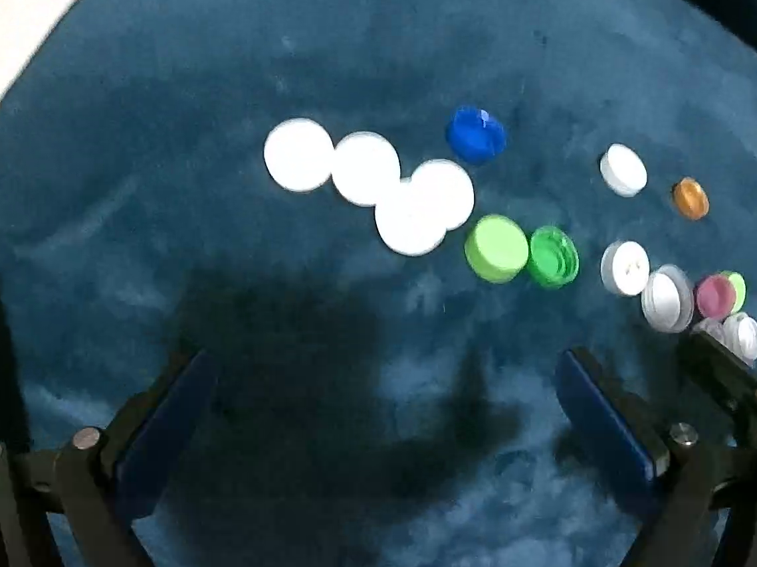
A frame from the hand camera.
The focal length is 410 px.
**Question:** In a mirror-image copy of this picture, where would the white cap located at <622, 167> be relative to the blue cap located at <474, 131>: left or right?
[A] right
[B] left
**Answer:** [B] left

**Question:** To turn away from the white cap located at <622, 167>, should the wrist camera pan right or left?
[A] left
[B] right
**Answer:** [A] left

